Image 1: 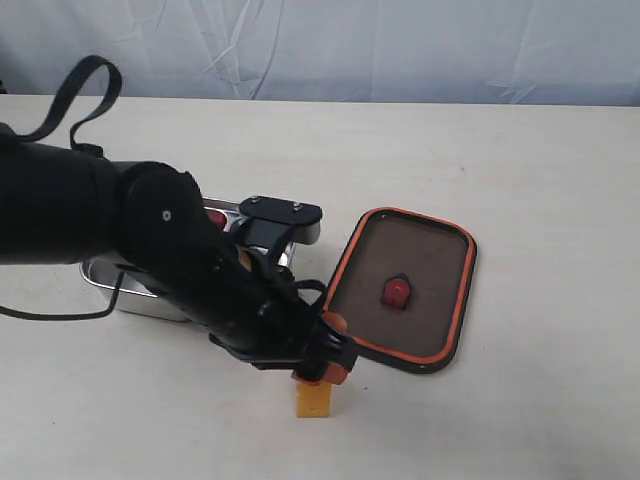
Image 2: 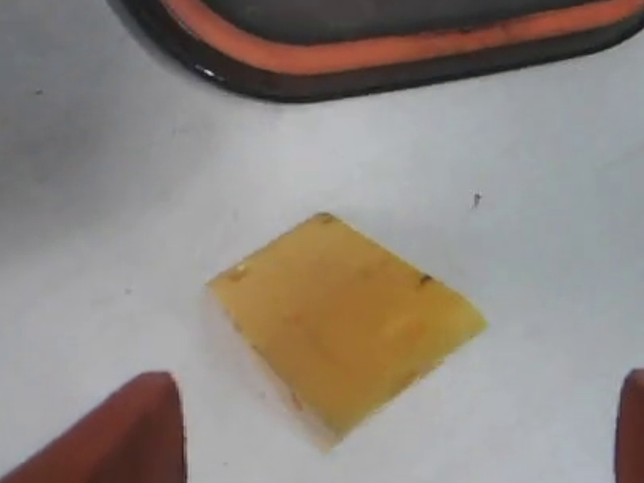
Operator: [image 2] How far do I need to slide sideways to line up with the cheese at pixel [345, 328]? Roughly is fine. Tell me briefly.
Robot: About 10 millimeters left, I think.
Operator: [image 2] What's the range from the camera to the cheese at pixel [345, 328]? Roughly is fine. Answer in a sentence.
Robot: The camera is 141 millimeters from the cheese at pixel [345, 328].
